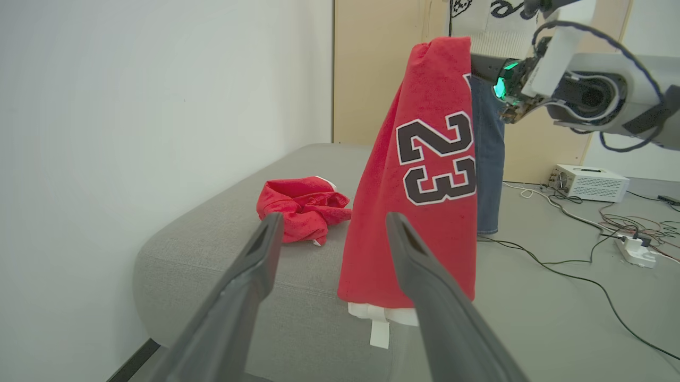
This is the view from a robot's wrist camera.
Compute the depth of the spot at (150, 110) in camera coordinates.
530mm

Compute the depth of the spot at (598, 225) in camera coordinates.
1262mm

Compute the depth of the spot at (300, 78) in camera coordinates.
1188mm

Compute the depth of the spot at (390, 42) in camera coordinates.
1512mm

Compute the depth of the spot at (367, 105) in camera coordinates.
1653mm

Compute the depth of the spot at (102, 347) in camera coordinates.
518mm

